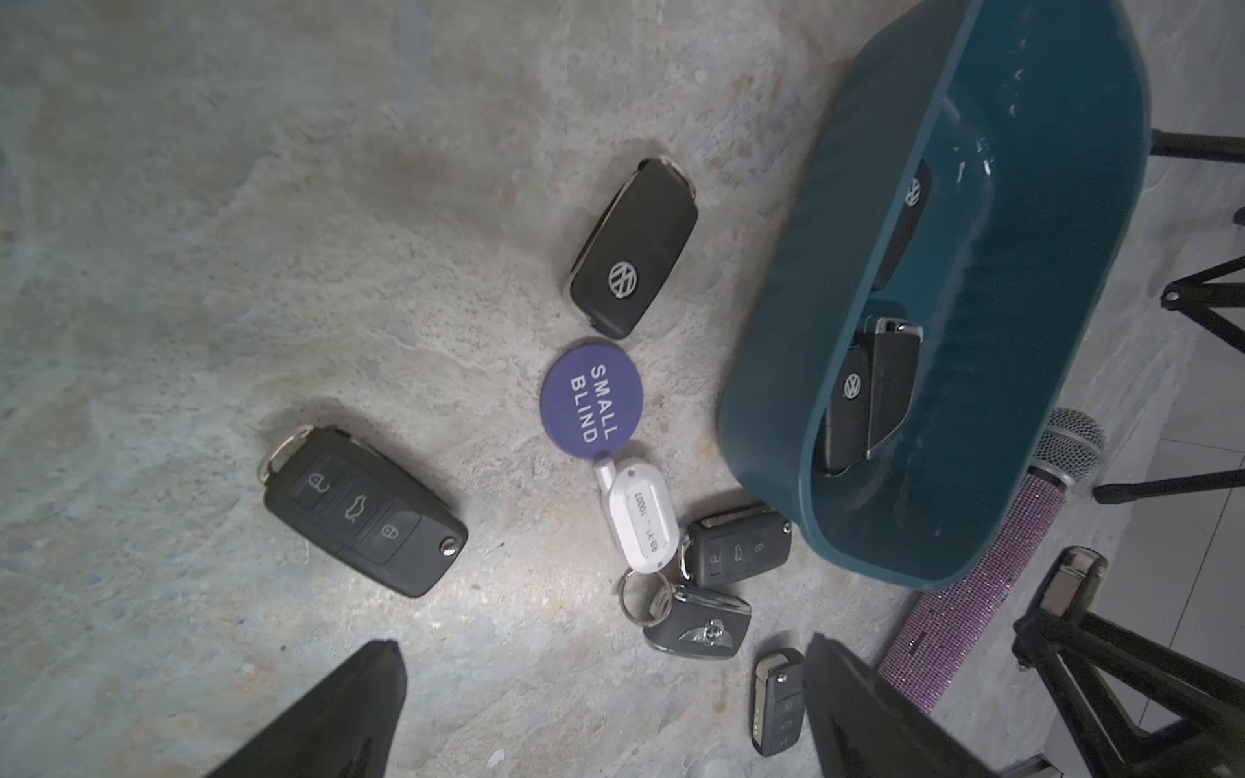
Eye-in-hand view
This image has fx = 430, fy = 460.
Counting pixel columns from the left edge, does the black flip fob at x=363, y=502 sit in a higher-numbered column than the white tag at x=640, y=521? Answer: No
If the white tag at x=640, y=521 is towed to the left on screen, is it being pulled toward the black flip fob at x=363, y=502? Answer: Yes
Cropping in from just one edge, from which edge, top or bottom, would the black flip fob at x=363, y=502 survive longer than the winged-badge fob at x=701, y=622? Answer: Bottom
